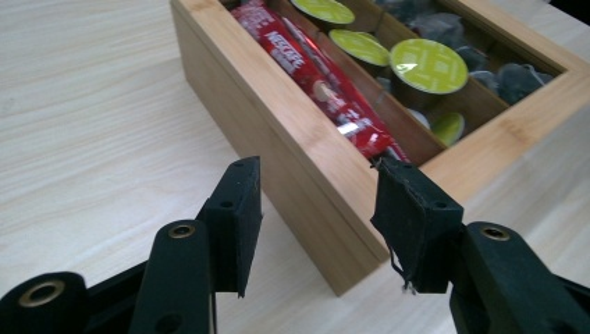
How far would I have to move to get from the spot at pixel x=171, y=242 to the spot at pixel x=77, y=244 in a straight line in mm?
169 millimetres
which one is more distant the spot at pixel x=171, y=242 or the spot at pixel x=141, y=67
the spot at pixel x=141, y=67
What distance is there between the spot at pixel x=366, y=294 and the spot at pixel x=585, y=149 in mm?
279 millimetres
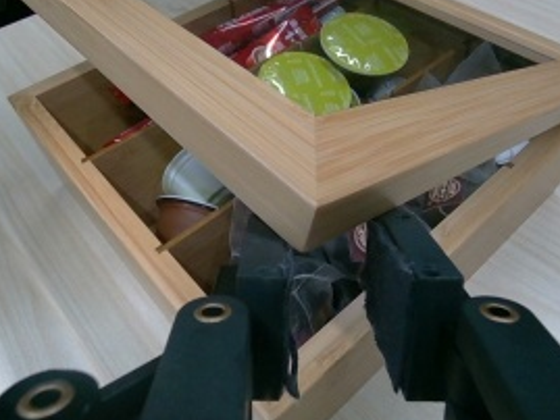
How far would I have to move to get from the spot at pixel x=552, y=373 to the spot at pixel x=361, y=59 in a straight line in mm?
229 millimetres
which one is more distant the spot at pixel x=492, y=248 or the spot at pixel x=69, y=7
the spot at pixel x=492, y=248
What distance is there between the spot at pixel x=492, y=248 and the spot at pixel x=240, y=25 in mm?
192 millimetres
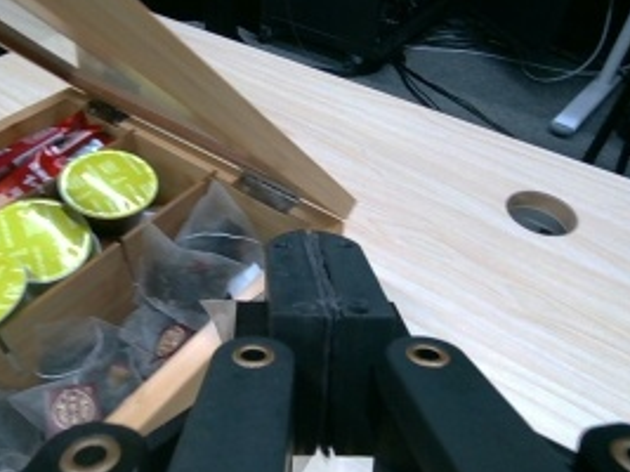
How far would I have to move to get from the spot at pixel x=22, y=352 to the spot at pixel x=22, y=456 in a straight line in mm?
53 millimetres
which one is more distant the spot at pixel x=477, y=116 or the spot at pixel x=48, y=81
the spot at pixel x=477, y=116
What distance is there between the spot at pixel x=48, y=81 and the spot at pixel x=477, y=116 in mm?
1435 millimetres
